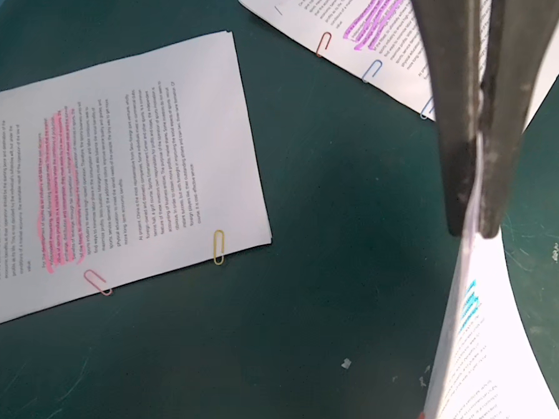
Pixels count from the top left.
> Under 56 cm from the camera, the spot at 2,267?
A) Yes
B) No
A)
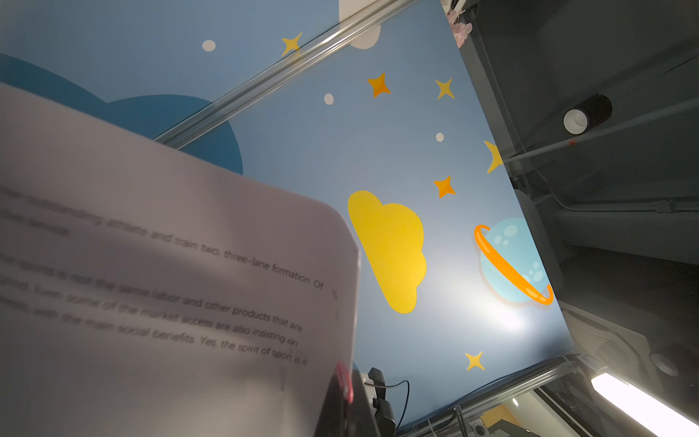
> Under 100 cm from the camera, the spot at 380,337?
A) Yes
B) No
A)
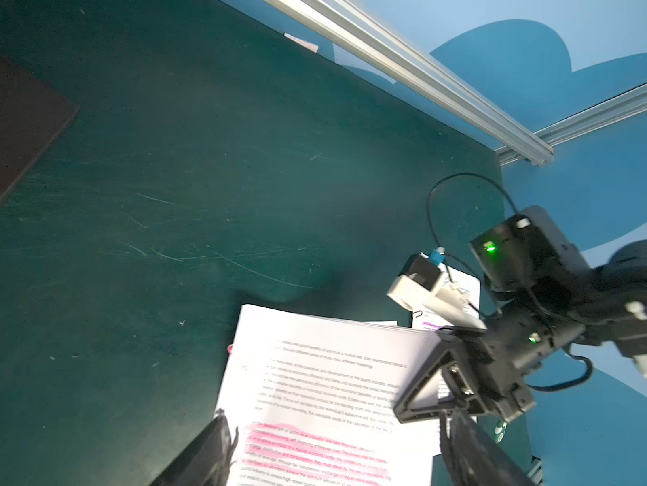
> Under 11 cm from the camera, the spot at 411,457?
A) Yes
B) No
B)
